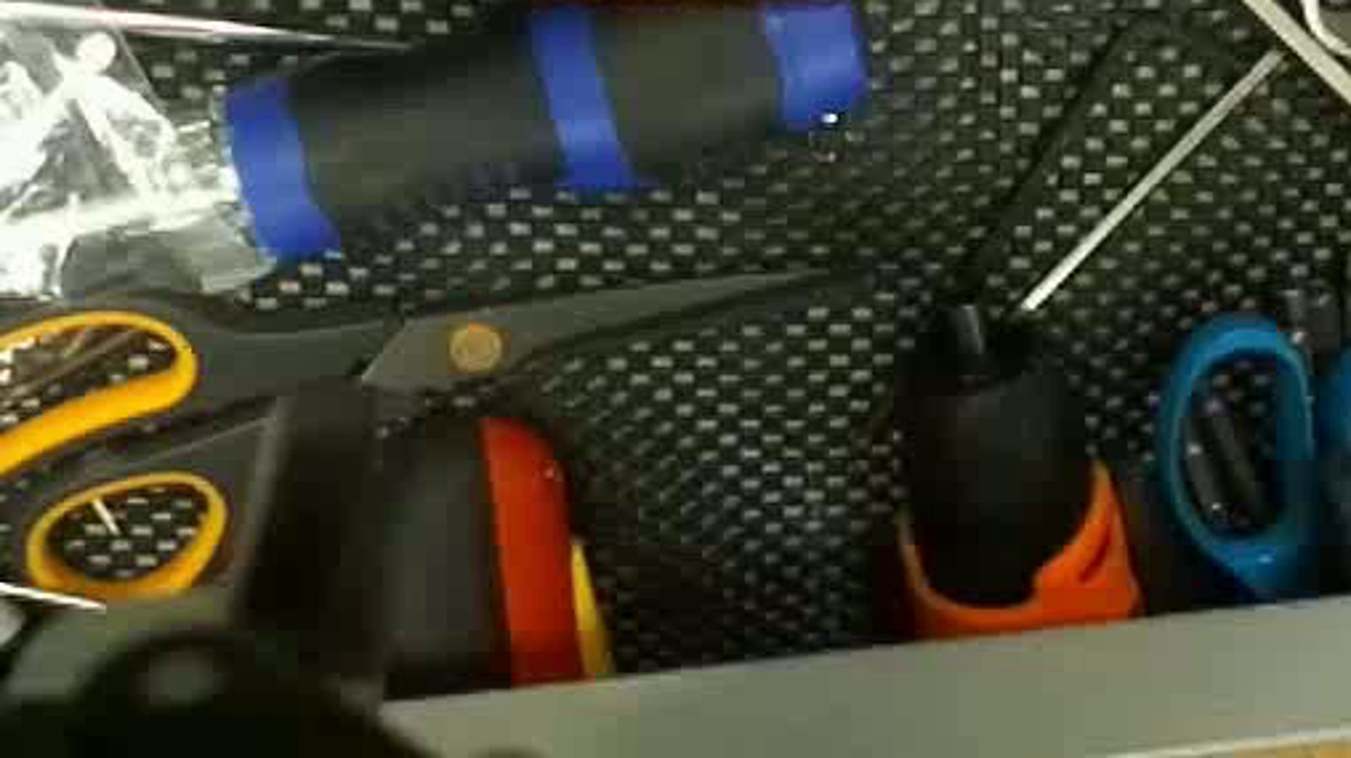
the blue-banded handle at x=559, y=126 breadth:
33 mm
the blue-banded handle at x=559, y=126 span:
112 mm
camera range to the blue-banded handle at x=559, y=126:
339 mm
